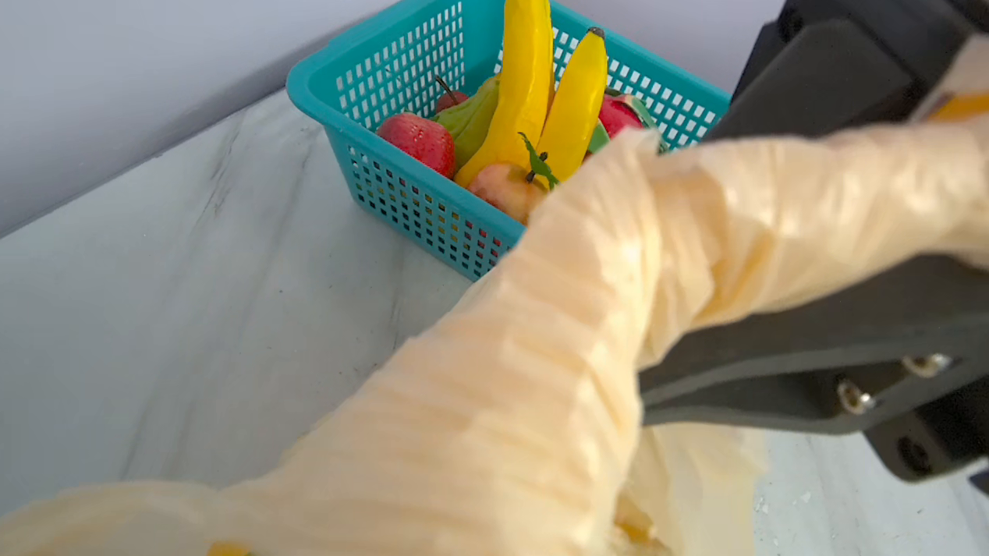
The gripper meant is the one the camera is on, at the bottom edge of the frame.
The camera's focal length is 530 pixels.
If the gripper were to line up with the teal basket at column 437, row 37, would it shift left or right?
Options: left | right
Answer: left
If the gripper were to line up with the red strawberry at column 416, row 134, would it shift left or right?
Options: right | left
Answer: left
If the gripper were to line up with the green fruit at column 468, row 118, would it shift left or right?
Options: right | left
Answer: left
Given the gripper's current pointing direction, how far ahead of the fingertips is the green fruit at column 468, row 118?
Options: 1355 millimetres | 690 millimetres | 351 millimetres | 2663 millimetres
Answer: 351 millimetres
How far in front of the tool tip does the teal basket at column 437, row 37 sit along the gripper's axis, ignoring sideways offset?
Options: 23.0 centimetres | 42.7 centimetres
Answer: 42.7 centimetres
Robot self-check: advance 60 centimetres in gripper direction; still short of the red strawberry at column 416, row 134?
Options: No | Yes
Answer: No
